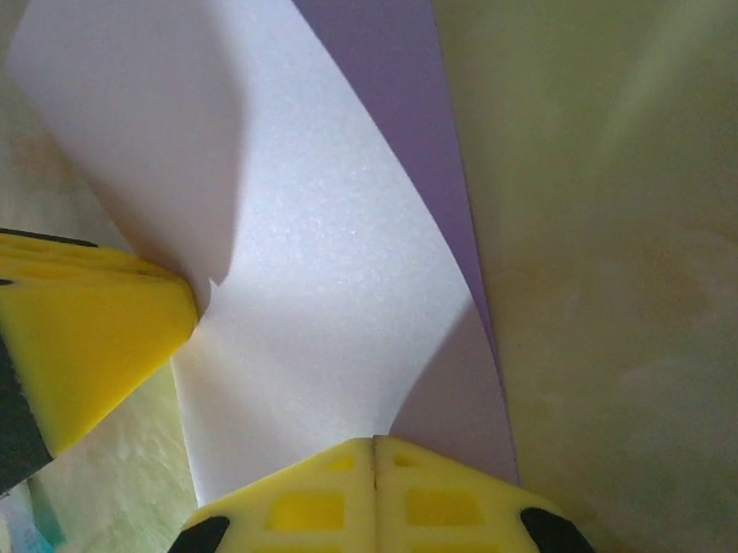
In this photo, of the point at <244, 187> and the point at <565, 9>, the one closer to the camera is the point at <565, 9>.
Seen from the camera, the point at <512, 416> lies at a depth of 7.6 cm.
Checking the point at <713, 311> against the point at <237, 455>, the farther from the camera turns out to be the point at <237, 455>.
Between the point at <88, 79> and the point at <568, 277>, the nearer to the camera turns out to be the point at <568, 277>.
